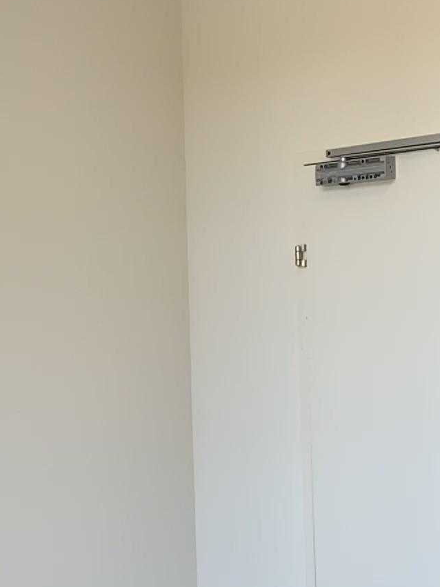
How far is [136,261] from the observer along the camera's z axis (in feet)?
11.4

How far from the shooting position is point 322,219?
322 cm

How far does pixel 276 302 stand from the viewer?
333 centimetres

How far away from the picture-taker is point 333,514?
126 inches

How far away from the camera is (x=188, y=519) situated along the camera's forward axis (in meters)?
3.55

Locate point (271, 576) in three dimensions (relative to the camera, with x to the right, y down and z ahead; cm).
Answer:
(16, 87, 337)

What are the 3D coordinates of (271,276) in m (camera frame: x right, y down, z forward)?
(0.15, -0.05, 3.34)

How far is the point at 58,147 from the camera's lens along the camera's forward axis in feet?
10.6

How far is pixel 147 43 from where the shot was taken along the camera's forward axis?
3.54 meters

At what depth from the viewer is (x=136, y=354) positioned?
3465mm

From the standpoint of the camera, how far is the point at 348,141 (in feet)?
10.4
